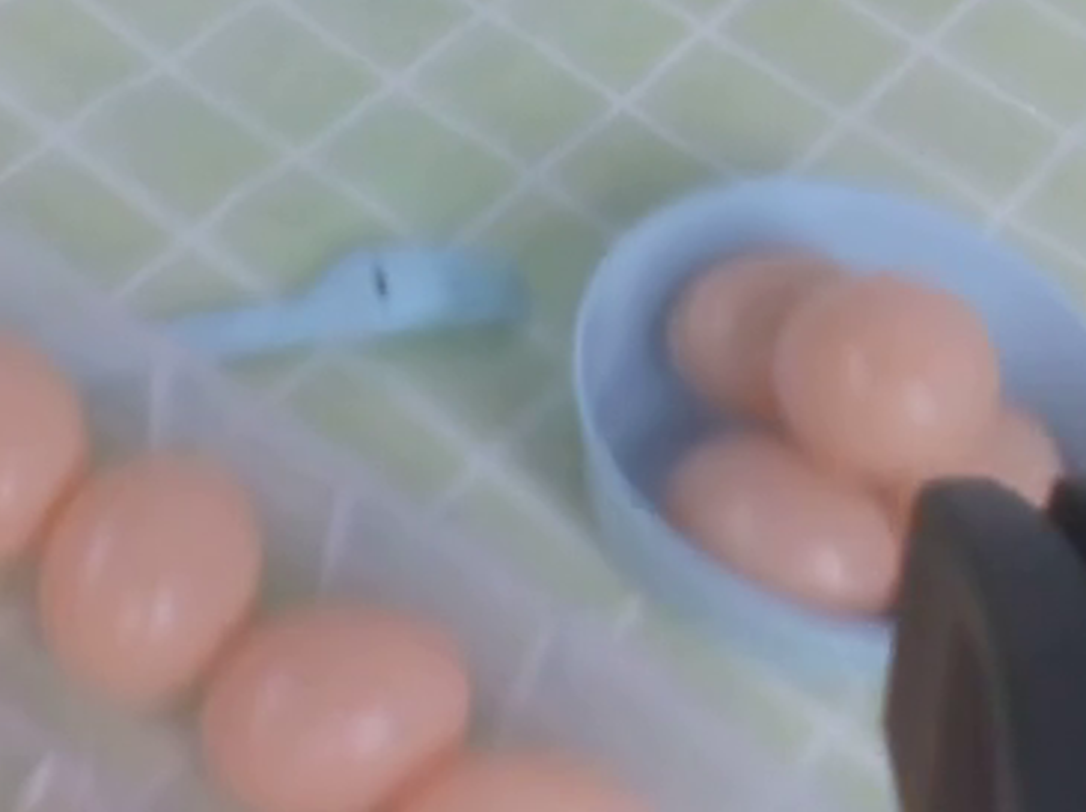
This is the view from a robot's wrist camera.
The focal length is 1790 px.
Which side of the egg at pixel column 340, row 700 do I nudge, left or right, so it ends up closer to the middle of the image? left
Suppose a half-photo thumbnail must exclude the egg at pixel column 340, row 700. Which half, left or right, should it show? right
